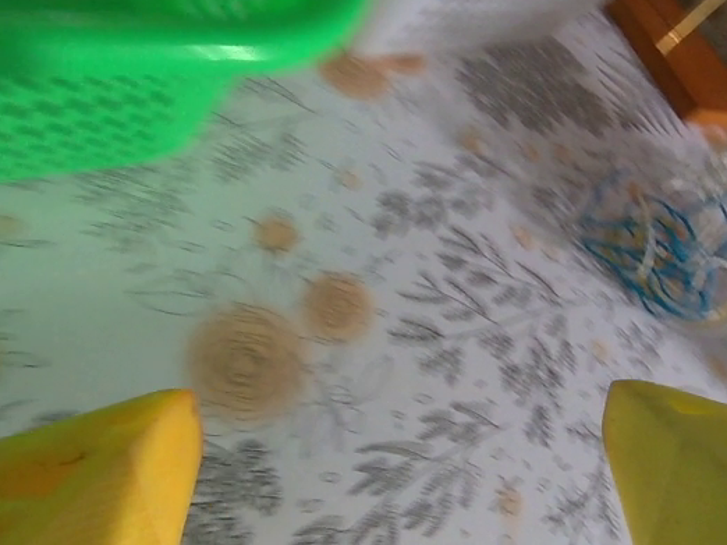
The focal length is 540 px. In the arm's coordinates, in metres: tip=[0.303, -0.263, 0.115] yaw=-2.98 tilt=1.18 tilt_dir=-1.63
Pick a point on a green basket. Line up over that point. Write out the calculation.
Green basket: at (123, 32)
Going straight down, the gripper lands at: (253, 510)
Offset right in the picture ≈ -0.064 m
Offset up in the picture ≈ 0.066 m
Picture right, in the arm's axes = (cos(yaw), sin(yaw)) = (cos(-2.98), sin(-2.98)) = (-0.987, -0.161)
Picture up, in the arm's axes = (-sin(yaw), cos(yaw)) = (0.161, -0.987)
Move = offset right * picture right + offset up * picture up = -0.064 * (-0.987, -0.161) + 0.066 * (0.161, -0.987) = (0.074, -0.055) m
Goal = tip + move = (0.303, -0.263) + (0.074, -0.055) = (0.377, -0.318) m
Distance to move = sqrt(0.074^2 + (-0.055)^2) = 0.092 m
Lined up to begin with (within 0.02 m)? 0.092 >= 0.02, so no
